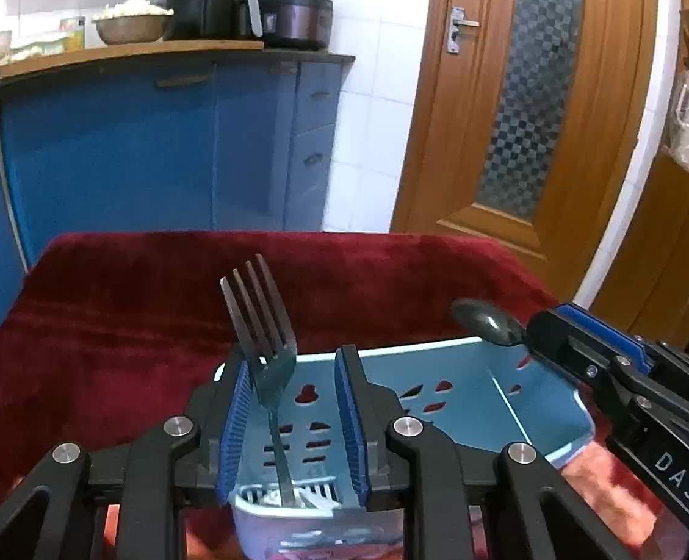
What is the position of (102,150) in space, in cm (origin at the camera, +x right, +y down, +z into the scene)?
(-37.3, -20.1, 47.5)

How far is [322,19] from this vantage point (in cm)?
106.4

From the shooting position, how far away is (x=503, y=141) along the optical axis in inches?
49.16

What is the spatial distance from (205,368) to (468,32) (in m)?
1.36

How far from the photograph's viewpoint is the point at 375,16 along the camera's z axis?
1144mm

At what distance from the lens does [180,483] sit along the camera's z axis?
63 mm

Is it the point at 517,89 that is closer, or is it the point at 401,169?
the point at 517,89

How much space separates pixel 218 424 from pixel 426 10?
1.45 metres

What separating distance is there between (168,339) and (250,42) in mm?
700

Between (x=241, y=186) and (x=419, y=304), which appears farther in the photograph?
(x=241, y=186)

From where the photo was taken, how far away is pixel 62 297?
0.27 m

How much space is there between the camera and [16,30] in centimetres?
49.0

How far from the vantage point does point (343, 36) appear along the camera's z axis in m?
1.22

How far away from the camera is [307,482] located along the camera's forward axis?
0.684 ft

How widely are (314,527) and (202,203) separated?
0.79 m

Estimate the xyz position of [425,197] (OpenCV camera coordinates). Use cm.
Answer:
(32.8, -32.1, 145.7)

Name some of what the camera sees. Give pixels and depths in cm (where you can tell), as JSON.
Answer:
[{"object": "pale blue utensil tray", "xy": [538, 388], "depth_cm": 20.8}, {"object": "fork", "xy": [266, 352]}, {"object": "spoon bowl", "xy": [486, 321], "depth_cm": 16.7}]

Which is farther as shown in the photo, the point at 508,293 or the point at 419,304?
the point at 508,293
